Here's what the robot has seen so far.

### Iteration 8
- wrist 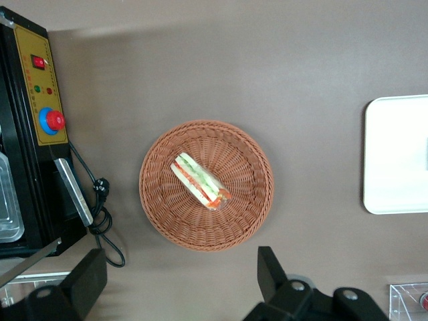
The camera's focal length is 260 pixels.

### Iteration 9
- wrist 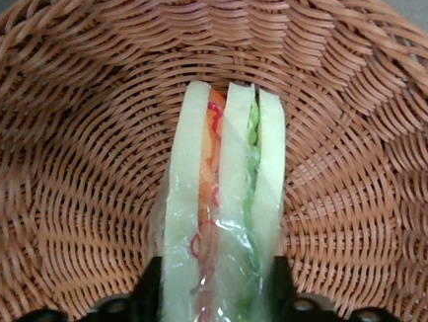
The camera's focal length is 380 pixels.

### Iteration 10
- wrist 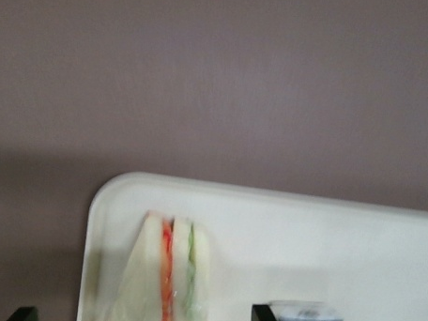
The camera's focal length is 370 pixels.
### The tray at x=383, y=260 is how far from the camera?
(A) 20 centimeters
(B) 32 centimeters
B

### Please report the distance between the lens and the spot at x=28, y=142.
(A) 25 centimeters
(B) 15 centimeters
A

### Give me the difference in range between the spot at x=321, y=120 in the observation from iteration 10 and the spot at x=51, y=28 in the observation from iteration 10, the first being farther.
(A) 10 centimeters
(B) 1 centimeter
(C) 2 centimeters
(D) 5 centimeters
D

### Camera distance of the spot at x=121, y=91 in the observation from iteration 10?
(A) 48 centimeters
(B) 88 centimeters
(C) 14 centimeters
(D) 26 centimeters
D

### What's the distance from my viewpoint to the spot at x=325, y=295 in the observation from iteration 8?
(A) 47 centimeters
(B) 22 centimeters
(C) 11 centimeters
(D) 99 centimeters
C

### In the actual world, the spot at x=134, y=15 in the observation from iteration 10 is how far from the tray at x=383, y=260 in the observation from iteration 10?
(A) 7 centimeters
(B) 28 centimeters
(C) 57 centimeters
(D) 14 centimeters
B

